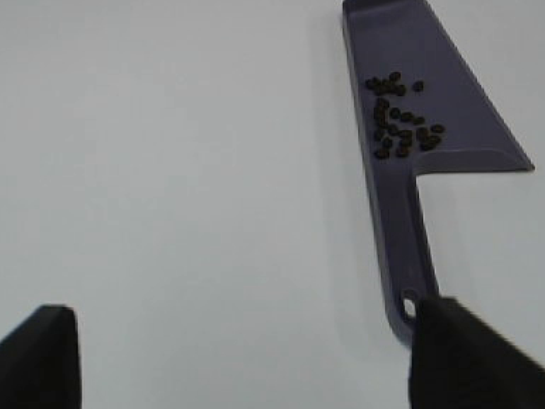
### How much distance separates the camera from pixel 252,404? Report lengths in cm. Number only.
37.3

